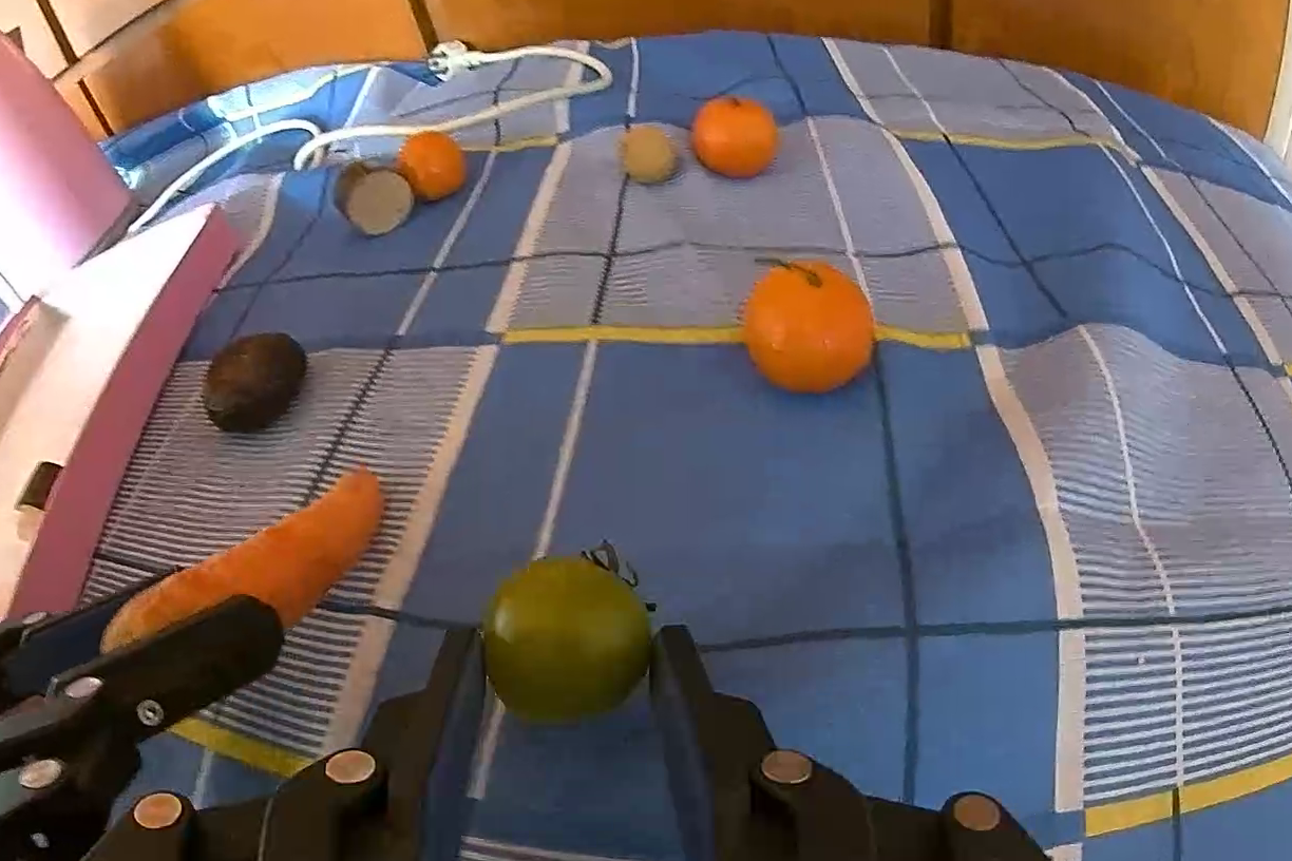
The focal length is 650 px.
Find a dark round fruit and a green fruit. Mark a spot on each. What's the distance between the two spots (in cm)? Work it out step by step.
Dark round fruit: at (253, 378), depth ≈ 21.3 cm
Green fruit: at (565, 630), depth ≈ 11.2 cm
Offset in the image plane ≈ 12.7 cm
Depth offset = 21.3 - 11.2 = 10.1 cm
Straight-line distance = √(offset in the image plane² + depth offset²) = √(12.7² + 10.1²) = 16.2 cm
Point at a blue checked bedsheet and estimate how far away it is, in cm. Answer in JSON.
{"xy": [1093, 554], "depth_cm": 12.1}
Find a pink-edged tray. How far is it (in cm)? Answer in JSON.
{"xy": [65, 387], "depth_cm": 28.1}
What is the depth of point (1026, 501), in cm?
13.4
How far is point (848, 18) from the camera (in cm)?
35.0
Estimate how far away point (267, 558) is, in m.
0.140
